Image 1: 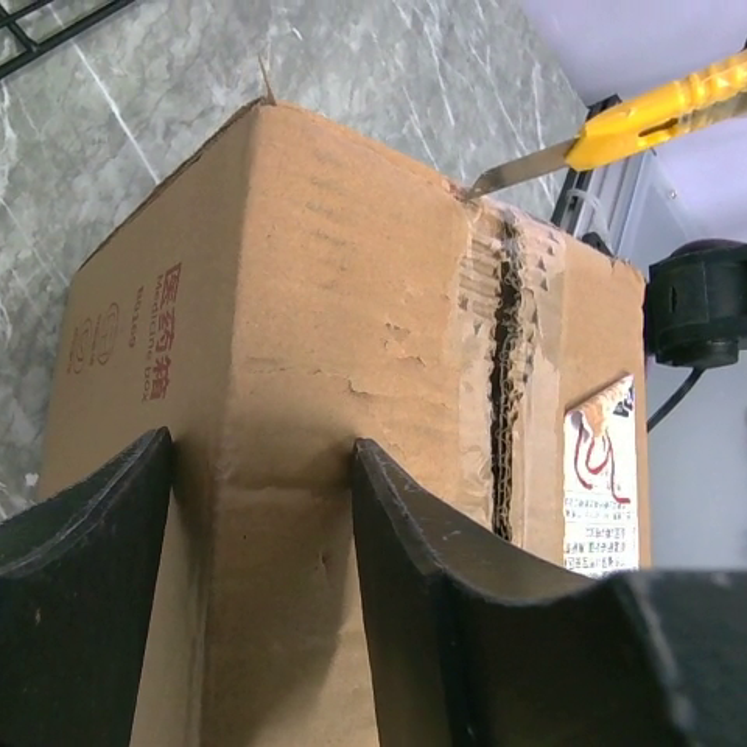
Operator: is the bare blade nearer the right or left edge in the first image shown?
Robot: Right
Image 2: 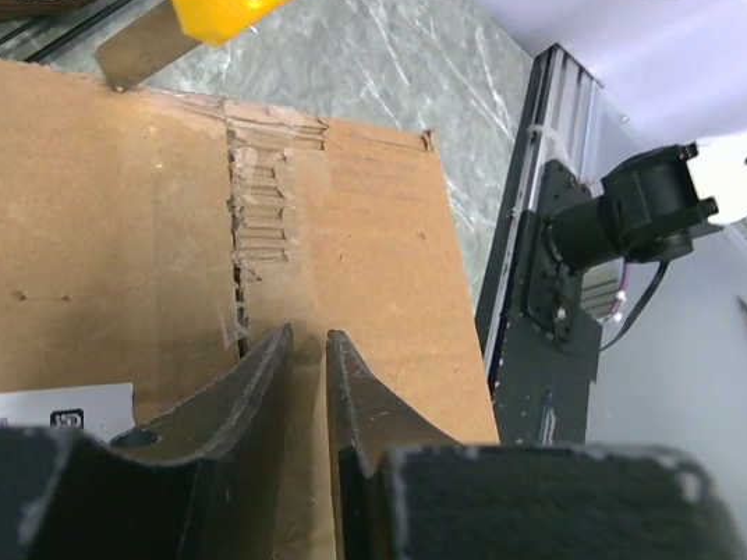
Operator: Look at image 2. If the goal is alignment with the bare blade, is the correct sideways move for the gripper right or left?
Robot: Left
